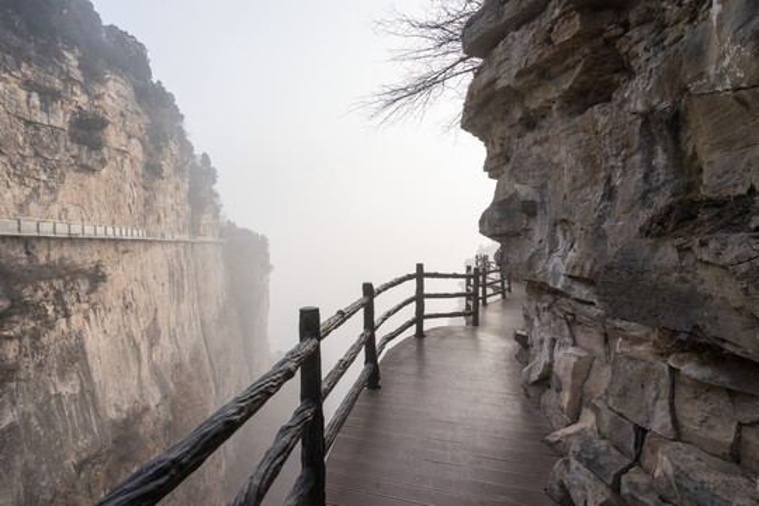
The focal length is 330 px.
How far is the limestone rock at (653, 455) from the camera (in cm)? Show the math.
Endpoints: (662, 436), (643, 469)
Actual span ≈ 17.8 cm
Span in pixels = sqrt((662 - 643)^2 + (469 - 436)^2) = 38 px
Depth = focal length * actual span / span in pixels = 330 * 17.8 / 38 = 154.6 cm
